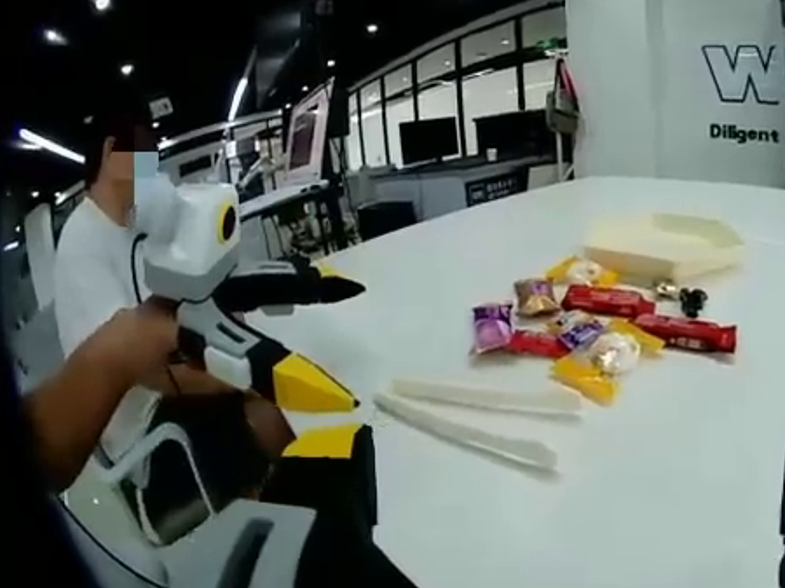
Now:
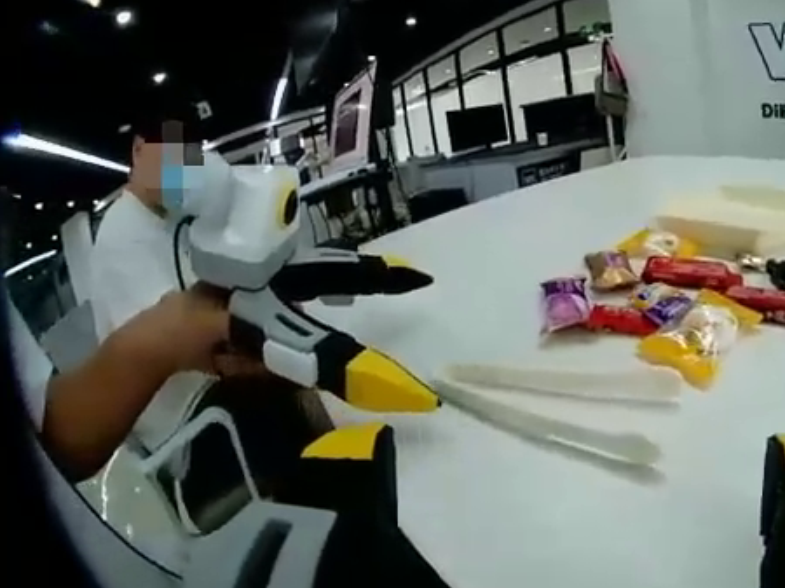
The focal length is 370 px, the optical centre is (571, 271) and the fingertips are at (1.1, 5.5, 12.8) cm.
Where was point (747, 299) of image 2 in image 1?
[652, 326]
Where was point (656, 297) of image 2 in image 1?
[572, 323]
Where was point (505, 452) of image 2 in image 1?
[432, 454]
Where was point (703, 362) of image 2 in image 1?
[605, 382]
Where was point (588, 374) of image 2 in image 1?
[508, 391]
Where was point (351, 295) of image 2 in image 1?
[290, 305]
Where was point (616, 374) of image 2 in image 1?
[531, 392]
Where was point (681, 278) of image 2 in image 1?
[597, 305]
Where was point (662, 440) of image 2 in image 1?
[561, 448]
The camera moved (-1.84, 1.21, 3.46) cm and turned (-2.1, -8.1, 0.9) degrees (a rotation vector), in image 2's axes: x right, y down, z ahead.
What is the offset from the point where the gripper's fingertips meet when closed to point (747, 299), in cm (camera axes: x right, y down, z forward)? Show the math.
Same point in image 1: (652, 326)
Lens distortion: too large to triangulate
Depth ≈ 23.4 cm
Right of the camera ≈ 12.1 cm
Down from the camera ≈ 1.9 cm
From the fingertips = (right, down, depth) - fingertips = (12.1, 1.9, 23.4) - (1.1, 5.5, 12.8) = (11.0, -3.6, 10.6) cm
Would the fingertips close on that exact spot? no
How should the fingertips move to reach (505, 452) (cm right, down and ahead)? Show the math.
Same point in image 1: (432, 454)
Lens distortion: too large to triangulate
Depth ≈ 16.0 cm
Right of the camera ≈ -3.2 cm
Down from the camera ≈ 8.7 cm
From the fingertips = (right, down, depth) - fingertips = (-3.2, 8.7, 16.0) - (1.1, 5.5, 12.8) = (-4.3, 3.2, 3.2) cm
Would the fingertips close on that exact spot? no
